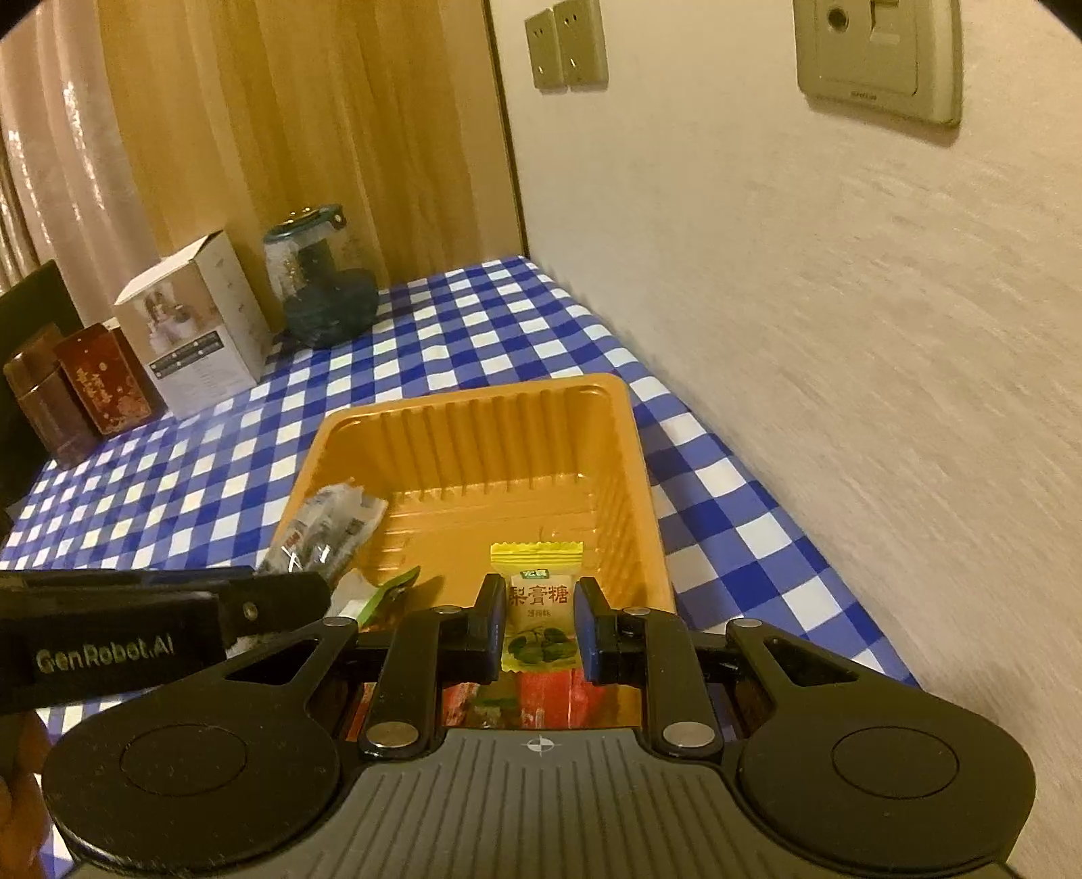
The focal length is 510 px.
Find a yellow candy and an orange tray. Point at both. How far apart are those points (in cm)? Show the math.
Yellow candy: at (539, 609), depth ~ 14.0 cm
Orange tray: at (474, 433), depth ~ 34.6 cm
Difference across the image ~ 7.7 cm
Depth difference = 34.6 - 14.0 = 20.6 cm
Straight-line distance = sqrt(difference across the image**2 + depth difference**2) = sqrt(7.7**2 + 20.6**2) = 22.0 cm
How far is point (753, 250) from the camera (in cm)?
25.3
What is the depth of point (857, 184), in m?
0.16
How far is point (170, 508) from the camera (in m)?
0.41
